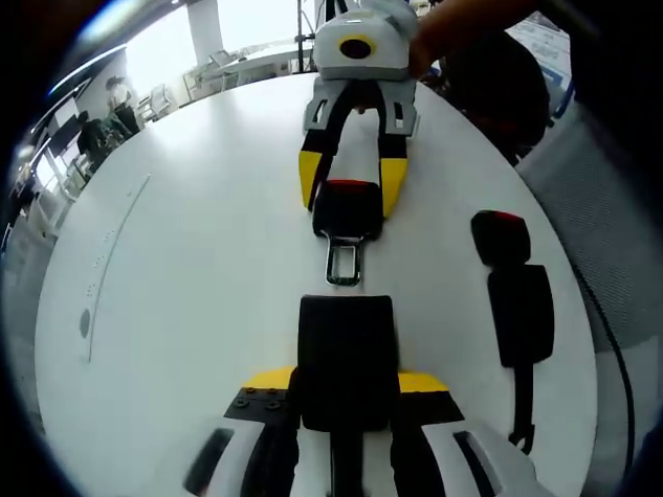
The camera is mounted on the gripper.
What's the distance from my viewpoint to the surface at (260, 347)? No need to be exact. About 0.13 metres.
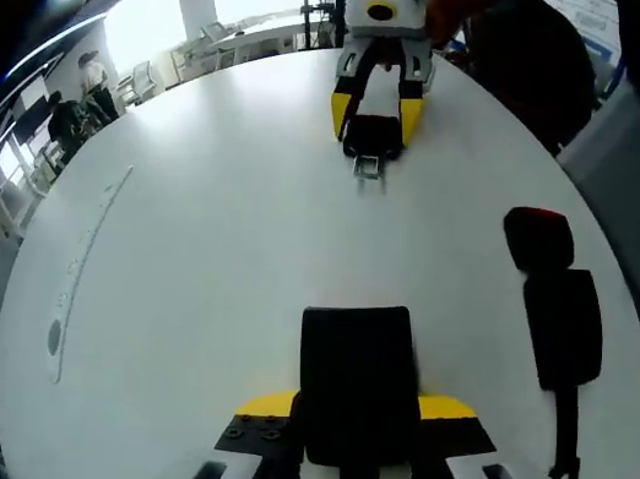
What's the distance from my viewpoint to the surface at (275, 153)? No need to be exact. About 0.25 metres.
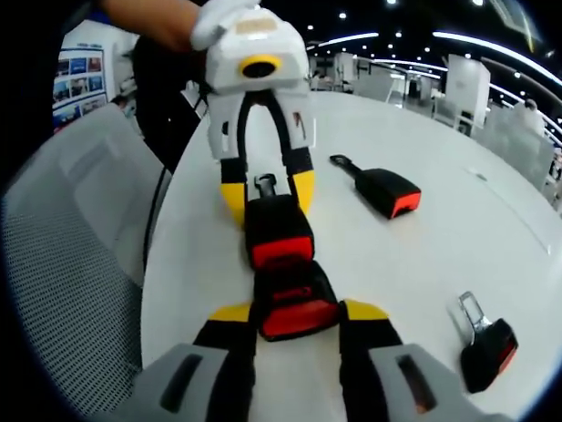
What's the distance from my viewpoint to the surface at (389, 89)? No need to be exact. About 1.05 metres.
